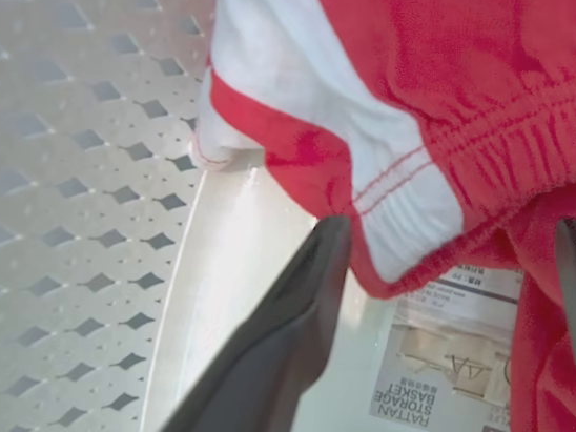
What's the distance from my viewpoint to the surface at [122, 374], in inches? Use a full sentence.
Relative to the camera, the surface at [122, 374] sits at a depth of 6.0 inches.

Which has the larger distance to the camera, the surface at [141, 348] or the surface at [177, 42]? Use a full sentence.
Looking at the surface at [141, 348] and the surface at [177, 42], the one further back is the surface at [141, 348].

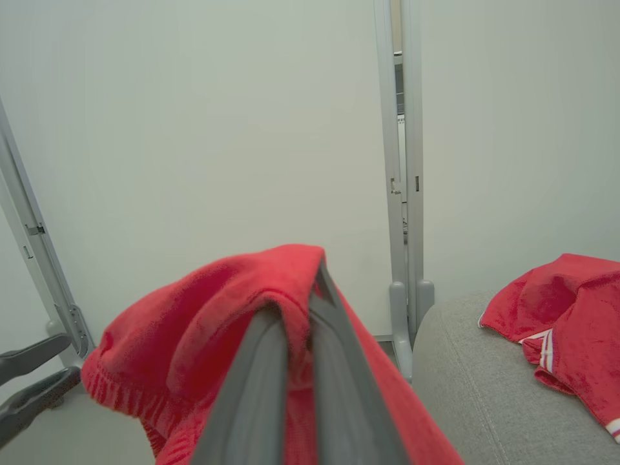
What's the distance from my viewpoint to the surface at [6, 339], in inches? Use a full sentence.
Relative to the camera, the surface at [6, 339] sits at a depth of 26.9 inches.

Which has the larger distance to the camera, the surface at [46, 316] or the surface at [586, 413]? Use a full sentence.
Looking at the surface at [46, 316] and the surface at [586, 413], the one further back is the surface at [46, 316].

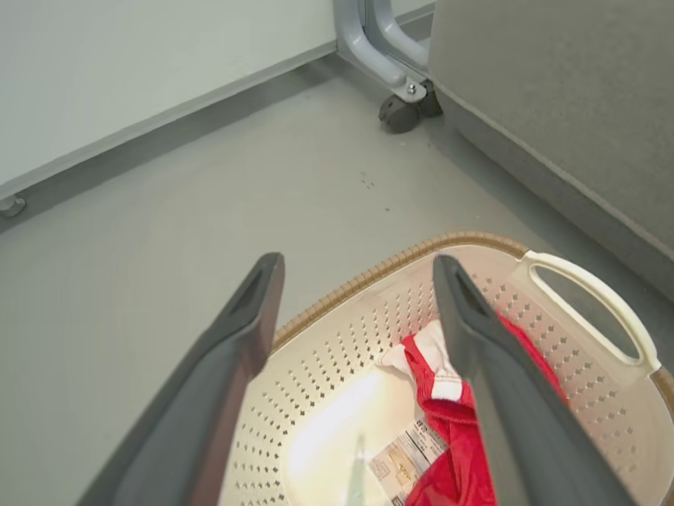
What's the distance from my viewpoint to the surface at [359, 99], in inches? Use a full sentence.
Relative to the camera, the surface at [359, 99] sits at a depth of 25.7 inches.

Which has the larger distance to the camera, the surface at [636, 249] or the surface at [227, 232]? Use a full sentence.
Looking at the surface at [636, 249] and the surface at [227, 232], the one further back is the surface at [227, 232].

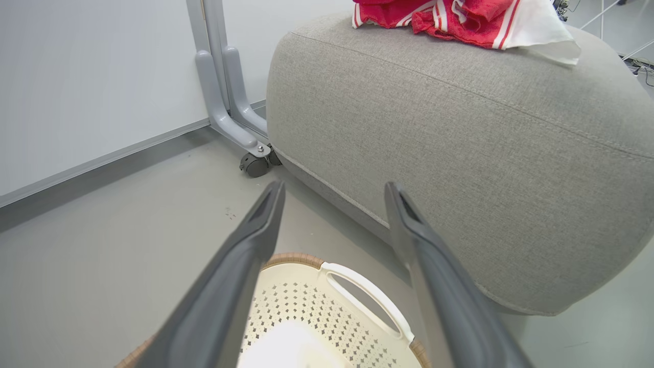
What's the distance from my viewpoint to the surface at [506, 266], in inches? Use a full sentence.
Relative to the camera, the surface at [506, 266] sits at a depth of 10.9 inches.

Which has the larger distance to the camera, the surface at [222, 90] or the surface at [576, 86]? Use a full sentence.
Looking at the surface at [222, 90] and the surface at [576, 86], the one further back is the surface at [222, 90].

